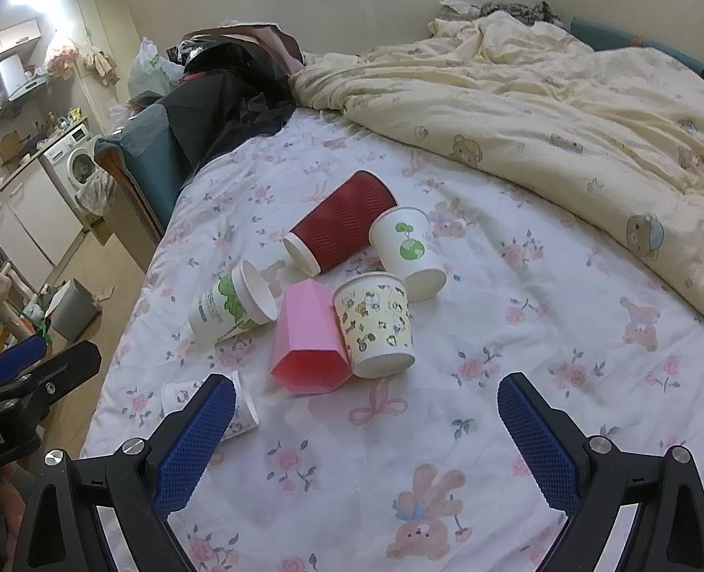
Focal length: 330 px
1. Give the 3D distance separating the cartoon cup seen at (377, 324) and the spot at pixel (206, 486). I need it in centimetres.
~21 centimeters
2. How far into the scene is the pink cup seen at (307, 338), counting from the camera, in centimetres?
~26 centimeters
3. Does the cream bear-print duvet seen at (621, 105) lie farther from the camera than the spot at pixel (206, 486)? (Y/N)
Y
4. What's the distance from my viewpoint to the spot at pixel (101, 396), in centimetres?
~30 centimeters
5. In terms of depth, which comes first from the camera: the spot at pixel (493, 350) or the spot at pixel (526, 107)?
the spot at pixel (493, 350)
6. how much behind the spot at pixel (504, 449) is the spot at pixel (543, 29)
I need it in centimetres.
~53 centimeters
